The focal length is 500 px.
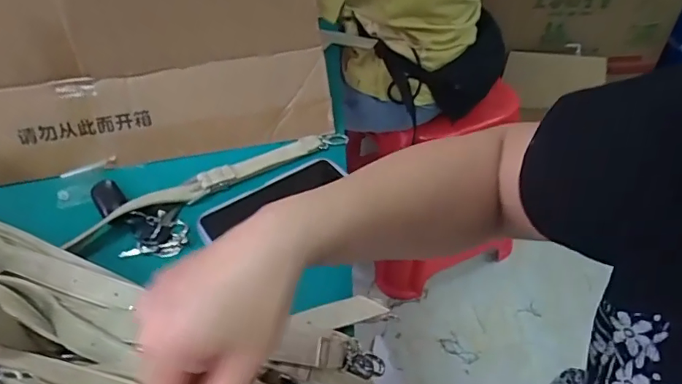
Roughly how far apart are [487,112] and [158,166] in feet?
2.385

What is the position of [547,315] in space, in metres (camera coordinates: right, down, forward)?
(0.525, 0.315, 1.284)

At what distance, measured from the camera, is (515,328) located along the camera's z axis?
127.1 centimetres

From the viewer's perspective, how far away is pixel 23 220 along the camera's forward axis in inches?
22.57

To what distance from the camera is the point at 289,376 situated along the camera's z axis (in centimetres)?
39.9

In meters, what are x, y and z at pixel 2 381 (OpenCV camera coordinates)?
(-0.205, 0.115, 0.306)

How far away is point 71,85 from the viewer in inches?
22.83

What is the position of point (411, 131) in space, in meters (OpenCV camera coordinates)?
(0.144, -0.123, 1.034)

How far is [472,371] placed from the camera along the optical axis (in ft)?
3.930

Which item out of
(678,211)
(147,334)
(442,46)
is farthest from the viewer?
(442,46)

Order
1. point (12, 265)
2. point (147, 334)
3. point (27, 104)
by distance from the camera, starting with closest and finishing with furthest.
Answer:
point (147, 334) → point (12, 265) → point (27, 104)

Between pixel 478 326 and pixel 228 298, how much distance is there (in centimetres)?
112.8

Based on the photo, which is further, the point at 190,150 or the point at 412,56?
the point at 412,56

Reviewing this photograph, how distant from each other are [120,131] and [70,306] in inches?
10.21

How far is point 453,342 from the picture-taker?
1237 mm

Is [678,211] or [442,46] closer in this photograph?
[678,211]

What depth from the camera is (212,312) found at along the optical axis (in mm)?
244

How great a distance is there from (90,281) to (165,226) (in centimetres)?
11.6

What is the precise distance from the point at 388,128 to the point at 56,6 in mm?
643

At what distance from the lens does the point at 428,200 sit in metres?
0.319

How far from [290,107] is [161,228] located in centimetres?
22.4

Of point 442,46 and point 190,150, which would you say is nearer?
point 190,150

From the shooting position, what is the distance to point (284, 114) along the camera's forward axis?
2.125 feet
